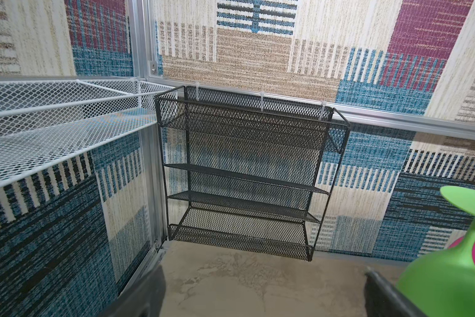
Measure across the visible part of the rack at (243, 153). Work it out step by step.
Physical size ≈ 45.9 cm
Opposite edges: (162, 158), (333, 185)
Size in pixels = √((333 − 162)² + (185 − 158)²) = 173 px
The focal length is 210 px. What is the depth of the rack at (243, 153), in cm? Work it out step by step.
Depth = focal length × physical size / size in pixels = 210 × 45.9 / 173 = 55.7 cm
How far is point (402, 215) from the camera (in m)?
0.594
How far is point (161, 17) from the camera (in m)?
0.429
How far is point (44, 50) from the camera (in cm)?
26.4
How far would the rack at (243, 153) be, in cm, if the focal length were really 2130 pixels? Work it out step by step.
Depth = focal length × physical size / size in pixels = 2130 × 45.9 / 173 = 565.1 cm
